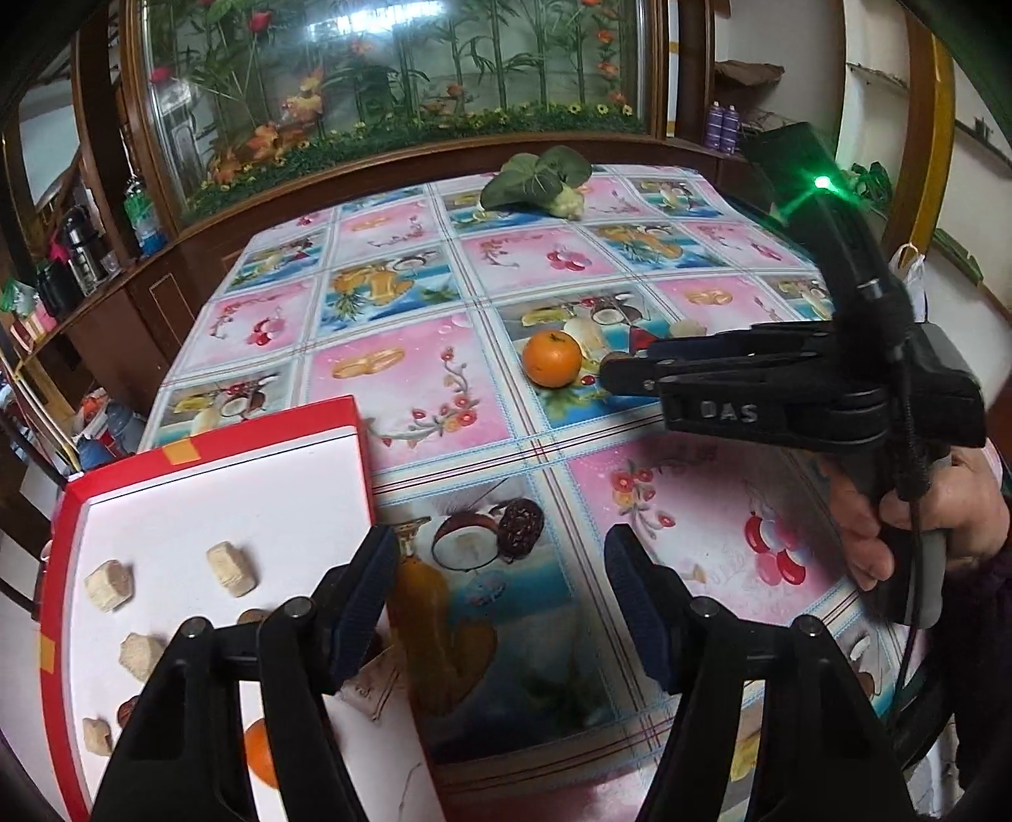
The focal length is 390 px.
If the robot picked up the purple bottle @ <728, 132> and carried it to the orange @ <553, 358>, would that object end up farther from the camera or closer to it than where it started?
closer
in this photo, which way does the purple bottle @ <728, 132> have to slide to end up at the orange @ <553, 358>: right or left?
left
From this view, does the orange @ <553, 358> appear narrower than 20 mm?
no
